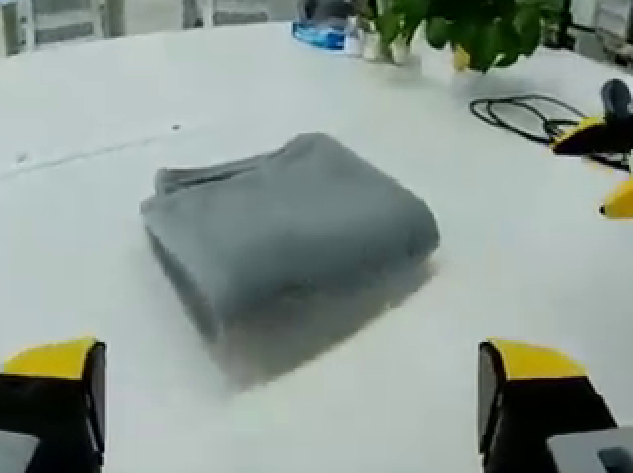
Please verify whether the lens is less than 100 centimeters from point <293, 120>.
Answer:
Yep
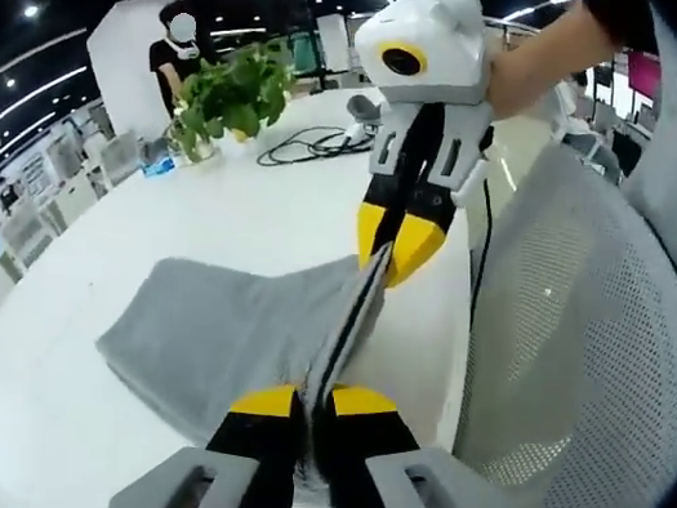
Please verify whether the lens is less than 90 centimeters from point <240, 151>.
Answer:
Yep
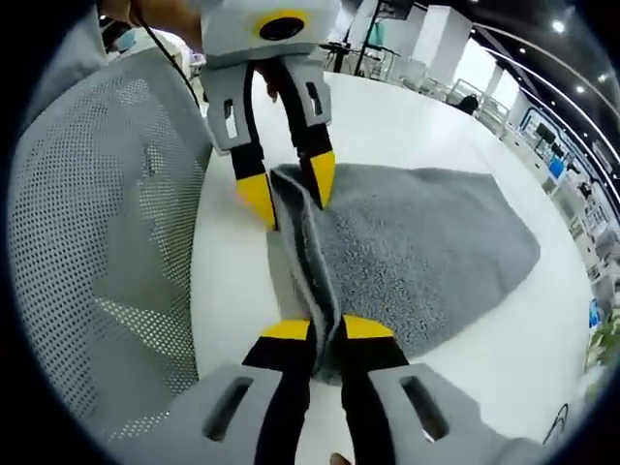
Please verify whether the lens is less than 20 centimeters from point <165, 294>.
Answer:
Yep
